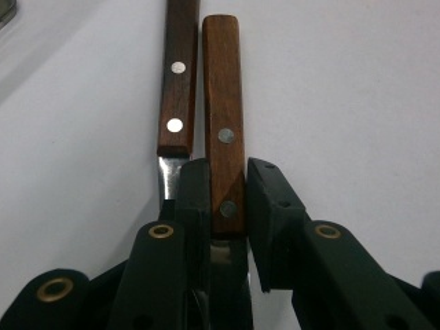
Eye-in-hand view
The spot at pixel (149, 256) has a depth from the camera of 6.0 centimetres.
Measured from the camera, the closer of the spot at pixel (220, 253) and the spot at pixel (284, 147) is the spot at pixel (220, 253).
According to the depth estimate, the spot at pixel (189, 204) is 7.5 centimetres from the camera.
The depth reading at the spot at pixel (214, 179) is 9.3 centimetres.
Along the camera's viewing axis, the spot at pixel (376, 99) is 13.6 centimetres out.
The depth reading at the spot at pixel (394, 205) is 11.9 centimetres.
